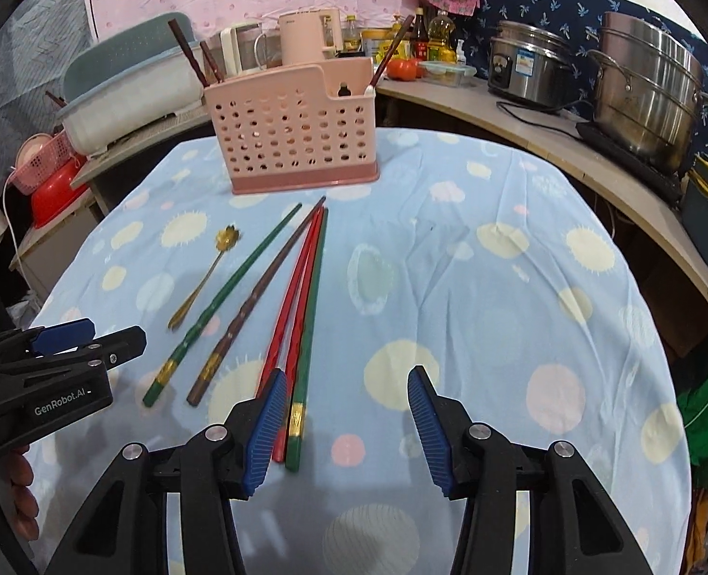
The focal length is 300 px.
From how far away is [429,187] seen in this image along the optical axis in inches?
12.48

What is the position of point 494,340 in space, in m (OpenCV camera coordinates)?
(0.095, 0.035, 0.183)

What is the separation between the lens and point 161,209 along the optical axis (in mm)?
337

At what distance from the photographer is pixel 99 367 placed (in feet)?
0.270

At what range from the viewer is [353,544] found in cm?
10.8

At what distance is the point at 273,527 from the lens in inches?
4.49

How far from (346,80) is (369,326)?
11.19 inches

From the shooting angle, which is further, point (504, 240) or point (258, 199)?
point (258, 199)

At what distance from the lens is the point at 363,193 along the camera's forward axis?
313 millimetres

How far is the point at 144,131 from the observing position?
522mm

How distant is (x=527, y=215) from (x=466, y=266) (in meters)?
0.124

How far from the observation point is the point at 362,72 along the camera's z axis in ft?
0.909

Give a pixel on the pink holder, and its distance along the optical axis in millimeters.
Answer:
(293, 134), 284 millimeters

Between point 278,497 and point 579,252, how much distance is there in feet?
1.054

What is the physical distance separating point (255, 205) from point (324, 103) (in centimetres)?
13.6

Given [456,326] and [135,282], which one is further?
[135,282]

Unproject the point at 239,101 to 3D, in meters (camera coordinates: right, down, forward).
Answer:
(-0.118, -0.198, 0.252)

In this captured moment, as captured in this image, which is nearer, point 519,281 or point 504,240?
point 519,281
